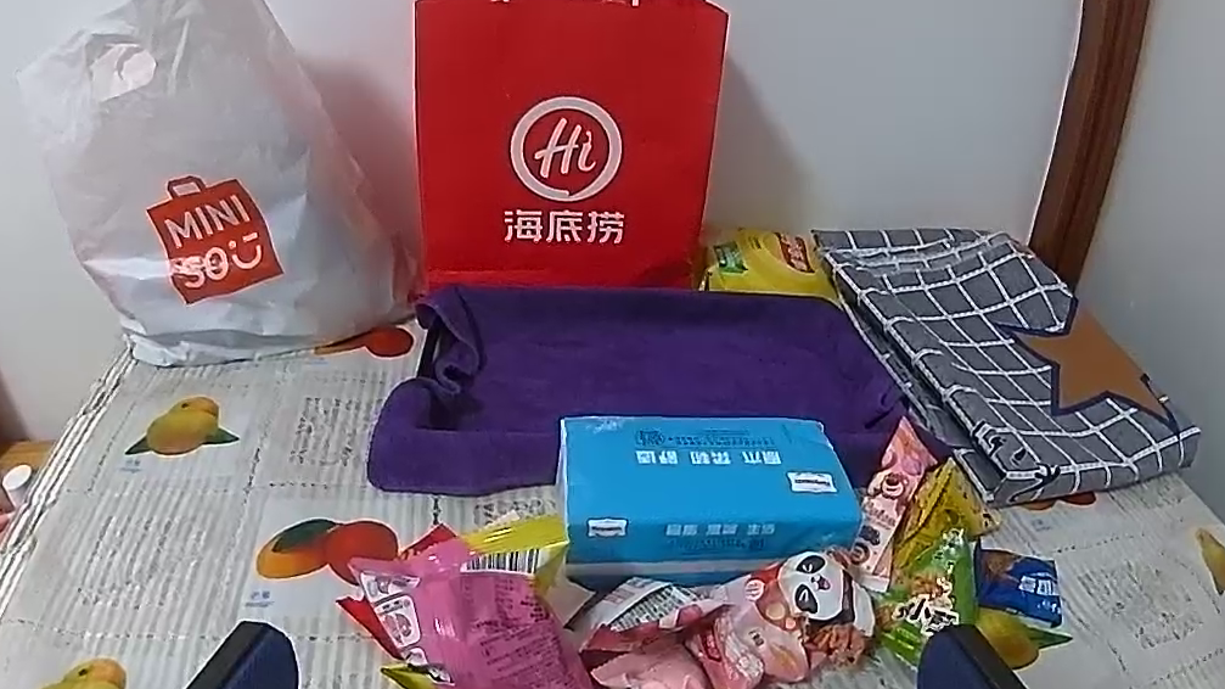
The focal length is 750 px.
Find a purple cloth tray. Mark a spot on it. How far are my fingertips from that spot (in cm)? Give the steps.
Where the fingertips would meet: at (608, 611), depth ≈ 13.1 cm
Purple cloth tray: at (636, 363), depth ≈ 57.8 cm
Forward = object depth - fingertip depth = 57.8 - 13.1 = 44.7 cm
Right of the fingertips ≈ 2.1 cm
Down from the fingertips ≈ -7.6 cm
Straight-line distance = √(forward² + right² + down²) = √(44.7² + 2.1² + (-7.6)²) = 45.4 cm
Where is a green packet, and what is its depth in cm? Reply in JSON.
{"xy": [928, 606], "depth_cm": 34.8}
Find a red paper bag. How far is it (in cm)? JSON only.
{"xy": [569, 138], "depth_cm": 54.0}
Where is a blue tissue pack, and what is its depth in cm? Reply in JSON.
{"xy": [703, 503], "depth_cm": 36.9}
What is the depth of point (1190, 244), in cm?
57.1
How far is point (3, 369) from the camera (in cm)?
66.4
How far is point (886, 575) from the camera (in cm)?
40.0
